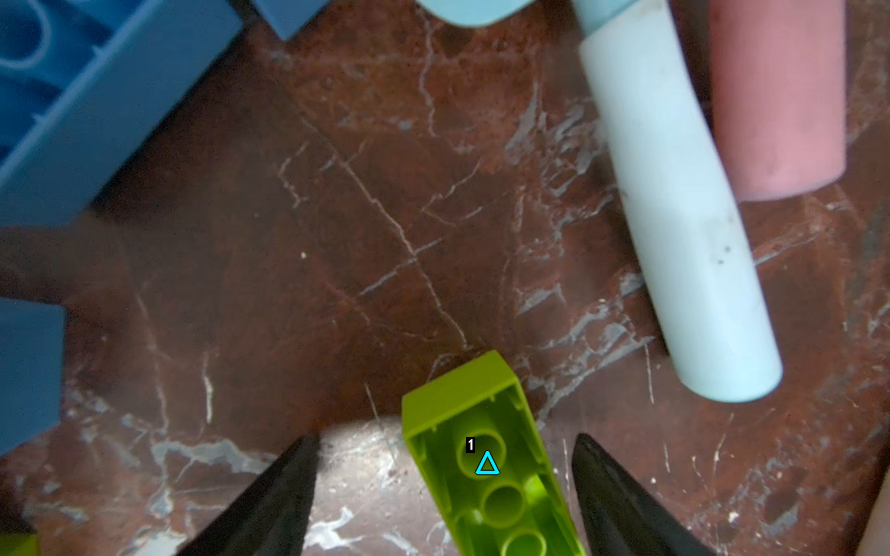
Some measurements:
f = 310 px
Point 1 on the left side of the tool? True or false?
False
